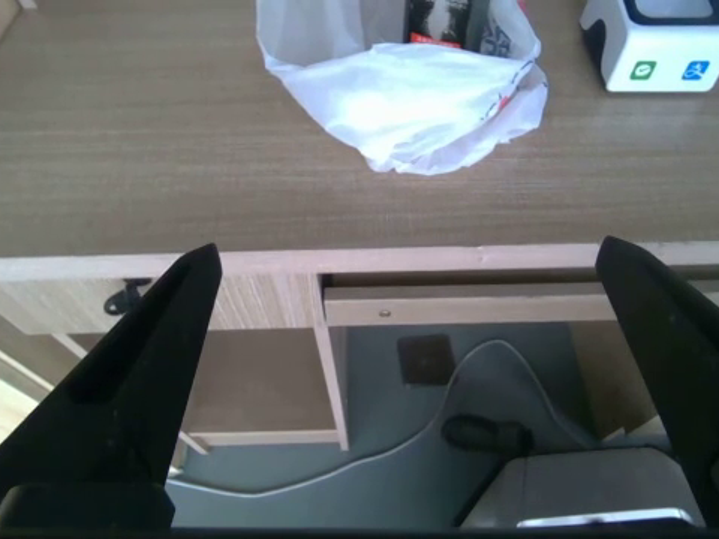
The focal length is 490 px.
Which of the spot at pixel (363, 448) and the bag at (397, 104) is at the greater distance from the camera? It's the spot at pixel (363, 448).
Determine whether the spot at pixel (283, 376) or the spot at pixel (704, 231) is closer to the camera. That would be the spot at pixel (704, 231).
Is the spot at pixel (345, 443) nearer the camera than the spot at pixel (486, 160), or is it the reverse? The spot at pixel (486, 160) is in front.
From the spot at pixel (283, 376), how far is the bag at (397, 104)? approx 64.2 cm
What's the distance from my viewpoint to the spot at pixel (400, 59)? 32.4 cm, roughly.
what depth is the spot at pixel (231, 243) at The spot at pixel (231, 243) sits about 34.0 cm away.
